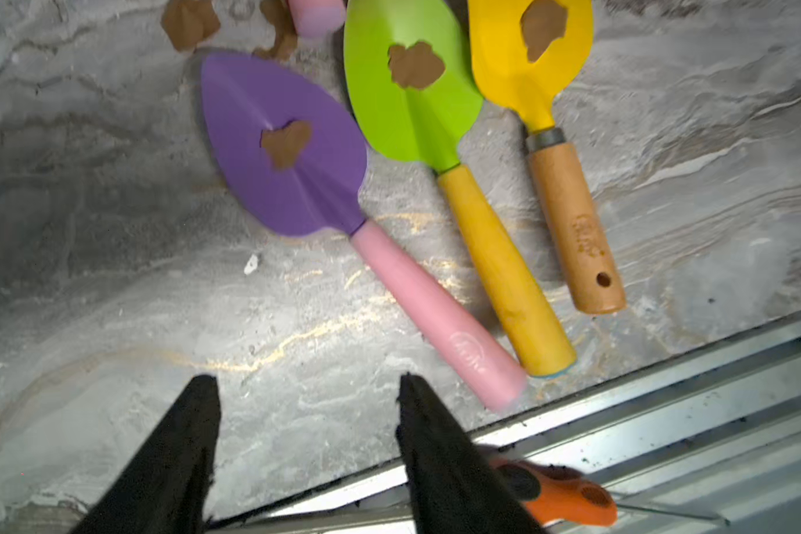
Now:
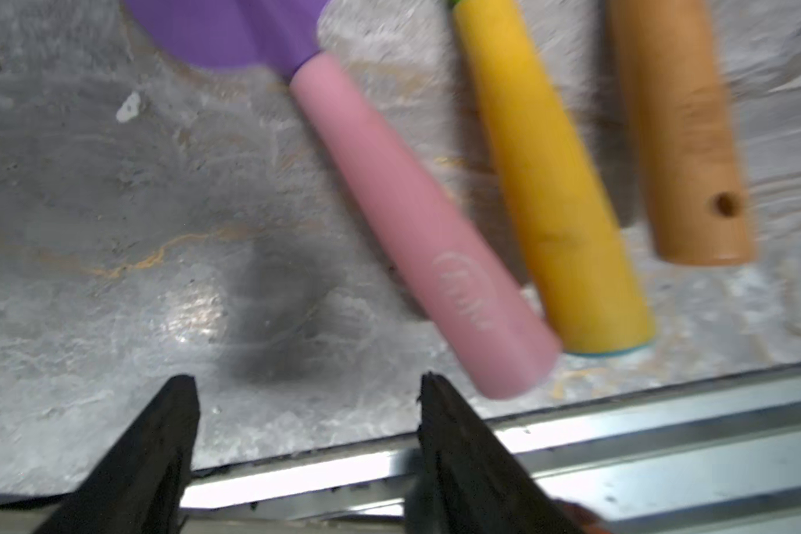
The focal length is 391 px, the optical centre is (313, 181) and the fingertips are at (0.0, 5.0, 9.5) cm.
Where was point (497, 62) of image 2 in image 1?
[467, 214]
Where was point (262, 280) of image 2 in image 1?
[345, 356]
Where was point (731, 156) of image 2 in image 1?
[603, 251]
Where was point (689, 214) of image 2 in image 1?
[587, 285]
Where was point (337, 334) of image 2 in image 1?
[396, 382]
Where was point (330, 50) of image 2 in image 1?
[368, 212]
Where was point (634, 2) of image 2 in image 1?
[539, 165]
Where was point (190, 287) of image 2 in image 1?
[302, 368]
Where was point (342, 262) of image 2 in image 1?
[393, 336]
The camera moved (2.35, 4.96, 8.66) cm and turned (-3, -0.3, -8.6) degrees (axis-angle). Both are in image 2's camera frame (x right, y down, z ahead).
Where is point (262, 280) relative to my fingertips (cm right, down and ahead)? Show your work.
Same point in image 1: (345, 356)
Lens distortion: small
With the camera's turn undone = (345, 356) rotated by (3, 0.3, 8.6) degrees = (322, 335)
Parallax in x = 322 - 262 = 60 px
Pixels from centre = 322 - 313 = 9 px
Depth = (focal length · move right - pixels from centre · move ahead) / parallax = (391 · 2.35 - 9 · 8.66) / 60 = (918.85 - 77.94) / 60 = 840.91 / 60 = 14.0 cm
Right of the camera ≈ -1.8 cm
Down from the camera ≈ 3.3 cm
Offset = (right, down, depth) - fingertips = (-1.8, 3.3, 14.0) - (0.0, 5.0, 9.5) = (-1.8, -1.7, 4.5) cm
Between the fingers? no
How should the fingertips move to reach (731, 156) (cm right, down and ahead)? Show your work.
Same point in image 1: (603, 251)
Lens distortion: small
With the camera's turn undone = (603, 251) rotated by (3, 0.3, 8.6) degrees = (591, 273)
Parallax in x = 591 - 731 = -140 px
Pixels from centre = 591 - 313 = 278 px
Depth = (focal length · move right - pixels from centre · move ahead) / parallax = (391 · 2.35 - 278 · 8.66) / (-140) = (918.85 - 2407.48) / (-140) = -1488.63 / (-140) = 10.6 cm
Right of the camera = (x - centre x) · depth / focal length = (731 - 313) · 10.6 / 391 = 11.3 cm
Down from the camera = (y - centre y) · depth / focal length = (156 - 181) · 10.6 / 391 = -0.7 cm
Offset = (right, down, depth) - fingertips = (11.3, -0.7, 10.6) - (0.0, 5.0, 9.5) = (11.3, -5.7, 1.1) cm
Between the fingers? no
